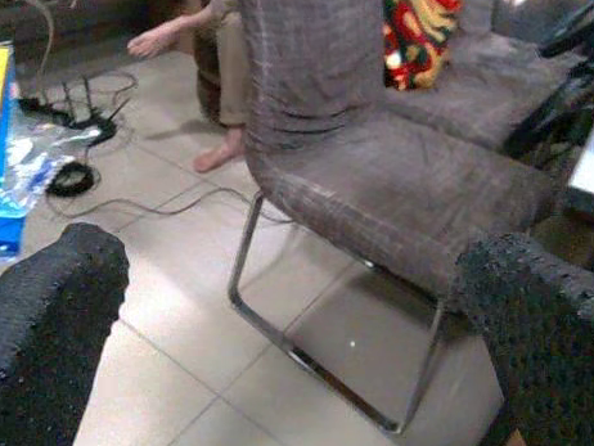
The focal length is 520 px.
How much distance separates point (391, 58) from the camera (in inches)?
45.99

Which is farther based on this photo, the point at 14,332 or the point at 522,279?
the point at 522,279

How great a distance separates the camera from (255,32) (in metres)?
0.824

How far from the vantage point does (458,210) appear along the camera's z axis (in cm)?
83.6

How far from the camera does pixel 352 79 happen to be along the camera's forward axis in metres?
1.015

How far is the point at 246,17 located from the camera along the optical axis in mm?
819

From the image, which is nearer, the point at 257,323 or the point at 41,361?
the point at 41,361

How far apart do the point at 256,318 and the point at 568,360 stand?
42.26 inches

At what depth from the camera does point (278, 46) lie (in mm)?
848

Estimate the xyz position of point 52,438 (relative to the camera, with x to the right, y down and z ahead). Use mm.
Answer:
(-35, 31, 72)

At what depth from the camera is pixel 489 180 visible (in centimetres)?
91.0

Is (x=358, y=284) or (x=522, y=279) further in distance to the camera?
(x=358, y=284)

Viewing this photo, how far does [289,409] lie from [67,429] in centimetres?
95.6

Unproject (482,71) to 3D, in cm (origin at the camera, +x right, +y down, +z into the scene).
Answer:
(45.8, -37.5, 130.2)

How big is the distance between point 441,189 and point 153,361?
64.0cm

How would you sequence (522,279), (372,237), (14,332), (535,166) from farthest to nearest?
(535,166) → (372,237) → (522,279) → (14,332)

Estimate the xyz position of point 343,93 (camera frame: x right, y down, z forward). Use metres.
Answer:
(0.091, -0.251, 1.008)

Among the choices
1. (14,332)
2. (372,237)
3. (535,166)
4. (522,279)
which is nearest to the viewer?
(14,332)

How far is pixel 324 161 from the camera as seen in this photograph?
92.5cm

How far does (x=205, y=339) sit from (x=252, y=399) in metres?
0.166

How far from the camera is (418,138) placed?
1013 mm

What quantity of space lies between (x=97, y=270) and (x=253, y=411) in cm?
94.6

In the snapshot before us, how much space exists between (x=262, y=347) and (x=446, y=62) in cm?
84.6
